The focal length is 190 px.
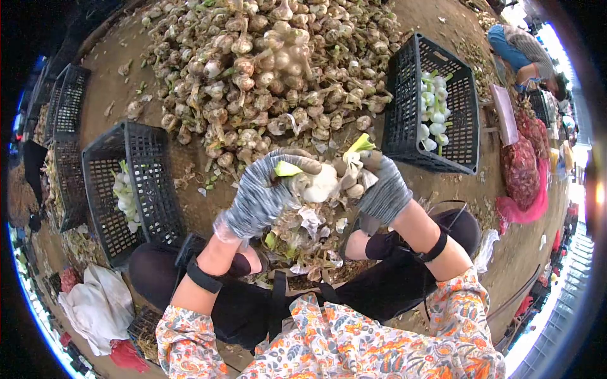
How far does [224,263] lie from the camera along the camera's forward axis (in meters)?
0.25

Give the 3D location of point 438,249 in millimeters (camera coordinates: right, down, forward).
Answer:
(219, 93, 247)

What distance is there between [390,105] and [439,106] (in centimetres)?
20.7

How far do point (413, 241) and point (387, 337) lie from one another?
0.505 feet

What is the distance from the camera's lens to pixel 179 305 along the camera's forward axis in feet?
0.70

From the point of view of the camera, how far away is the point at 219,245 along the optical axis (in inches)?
9.07

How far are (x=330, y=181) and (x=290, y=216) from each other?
1.184 feet

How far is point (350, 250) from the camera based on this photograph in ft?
1.92

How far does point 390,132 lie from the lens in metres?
0.61

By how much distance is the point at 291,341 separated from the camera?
0.747 feet

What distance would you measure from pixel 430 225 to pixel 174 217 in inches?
28.39

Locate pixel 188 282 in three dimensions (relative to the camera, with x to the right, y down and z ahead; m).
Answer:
(-0.163, 0.129, 0.222)

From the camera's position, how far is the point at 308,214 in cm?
59.0

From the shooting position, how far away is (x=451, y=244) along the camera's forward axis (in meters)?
0.25

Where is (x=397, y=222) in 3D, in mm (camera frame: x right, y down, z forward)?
(146, 45, 270)

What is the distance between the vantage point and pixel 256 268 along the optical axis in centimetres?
55.2

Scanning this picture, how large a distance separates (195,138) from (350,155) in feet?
1.93
